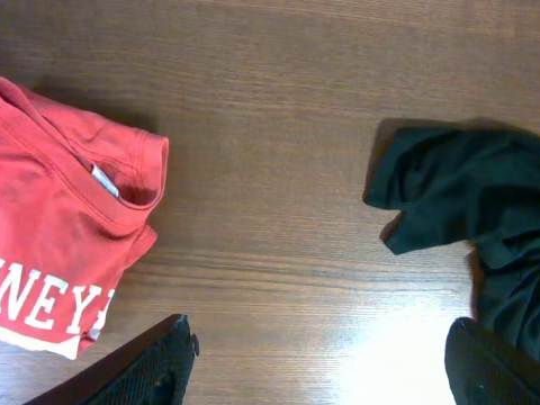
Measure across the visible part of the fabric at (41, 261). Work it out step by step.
Real span ≈ 19.7 cm
Edge pixels: (27, 347), (67, 105)
Span in pixels = √((67 - 27)² + (347 - 105)²) = 245 px
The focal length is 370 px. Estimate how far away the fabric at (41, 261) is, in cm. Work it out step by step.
Distance = focal length × real span / span in pixels = 370 × 19.7 / 245 = 29.8 cm
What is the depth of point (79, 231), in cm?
29.4
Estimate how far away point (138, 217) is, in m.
0.29
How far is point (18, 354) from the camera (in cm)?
33.8
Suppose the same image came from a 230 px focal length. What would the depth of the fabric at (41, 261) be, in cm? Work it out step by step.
Distance = focal length × real span / span in pixels = 230 × 19.7 / 245 = 18.5 cm
